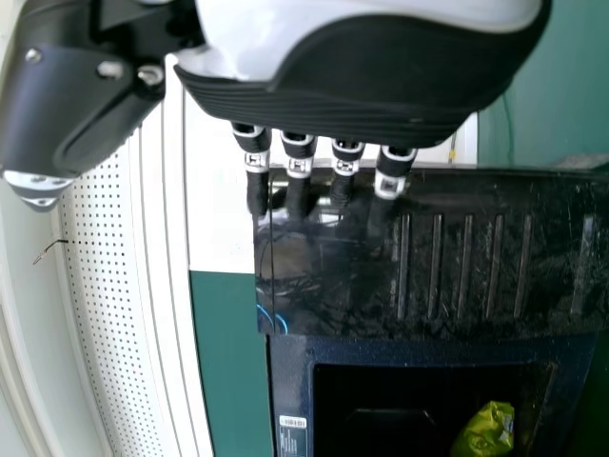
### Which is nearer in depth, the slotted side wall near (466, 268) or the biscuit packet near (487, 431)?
slotted side wall

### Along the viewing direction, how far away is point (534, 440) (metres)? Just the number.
0.225

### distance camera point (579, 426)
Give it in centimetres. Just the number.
21.4

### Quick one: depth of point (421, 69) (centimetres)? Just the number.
6.4

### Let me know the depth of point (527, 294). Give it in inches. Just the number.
7.5

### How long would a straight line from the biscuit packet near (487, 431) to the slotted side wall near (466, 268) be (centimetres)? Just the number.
18.0

